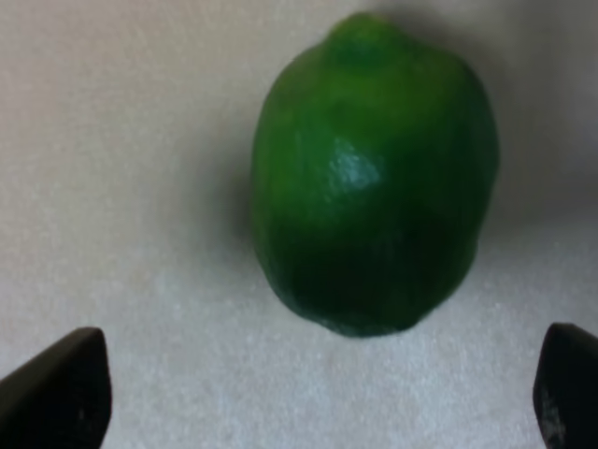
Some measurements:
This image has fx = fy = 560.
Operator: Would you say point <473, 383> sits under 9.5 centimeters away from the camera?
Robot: No
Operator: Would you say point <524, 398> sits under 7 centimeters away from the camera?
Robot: No
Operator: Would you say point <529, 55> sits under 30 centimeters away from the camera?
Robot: Yes
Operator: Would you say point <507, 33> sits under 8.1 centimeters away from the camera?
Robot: No
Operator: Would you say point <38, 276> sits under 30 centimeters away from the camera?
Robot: Yes
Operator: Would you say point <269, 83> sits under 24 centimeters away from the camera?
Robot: Yes
